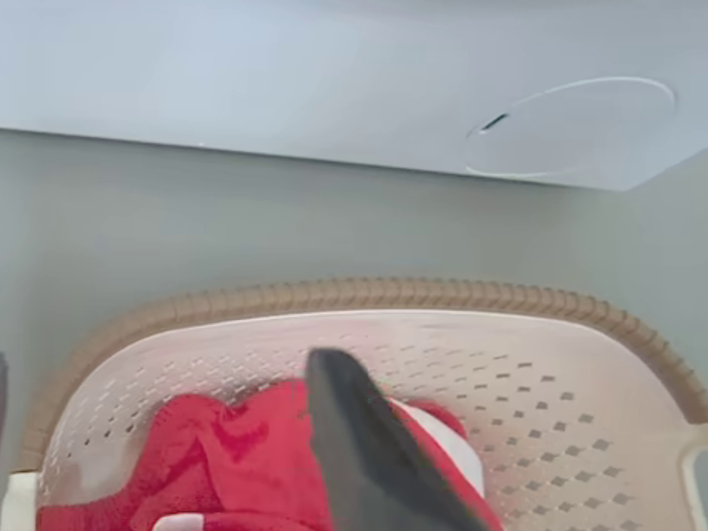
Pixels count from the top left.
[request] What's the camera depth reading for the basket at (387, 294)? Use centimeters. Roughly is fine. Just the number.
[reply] 30
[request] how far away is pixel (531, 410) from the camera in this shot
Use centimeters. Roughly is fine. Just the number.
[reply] 38
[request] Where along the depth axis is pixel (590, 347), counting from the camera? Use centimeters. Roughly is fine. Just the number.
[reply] 35
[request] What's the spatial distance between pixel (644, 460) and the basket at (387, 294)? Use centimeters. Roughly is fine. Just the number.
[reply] 15
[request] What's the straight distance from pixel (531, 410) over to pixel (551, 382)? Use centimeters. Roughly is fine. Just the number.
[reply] 2
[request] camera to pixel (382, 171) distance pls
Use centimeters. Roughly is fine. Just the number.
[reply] 49
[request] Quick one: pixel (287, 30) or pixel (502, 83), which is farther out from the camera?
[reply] pixel (502, 83)
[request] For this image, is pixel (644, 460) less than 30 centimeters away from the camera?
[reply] No.
